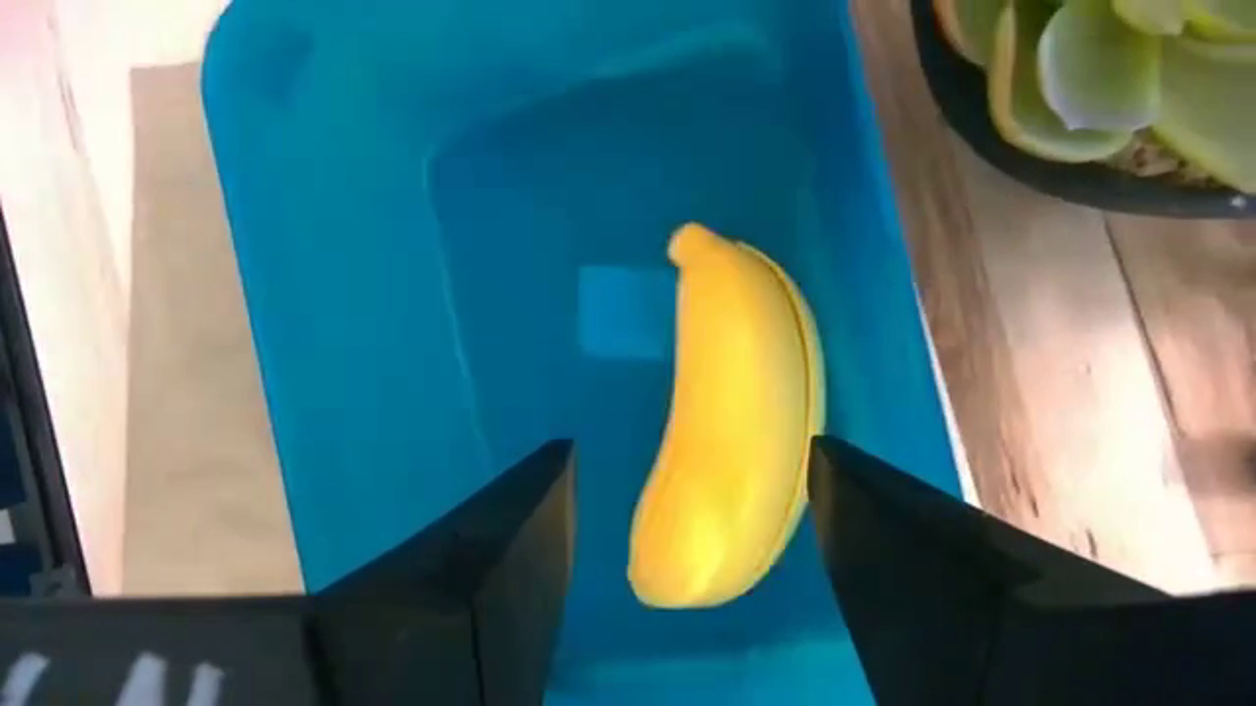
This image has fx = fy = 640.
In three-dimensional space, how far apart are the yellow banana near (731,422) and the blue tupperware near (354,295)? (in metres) Around 0.097 m.
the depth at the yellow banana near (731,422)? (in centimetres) Maybe 14.0 cm.
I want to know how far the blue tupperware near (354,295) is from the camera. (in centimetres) It's roughly 15.7 cm from the lens.
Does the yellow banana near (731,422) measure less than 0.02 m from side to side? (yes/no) no
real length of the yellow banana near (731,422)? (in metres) around 0.085 m
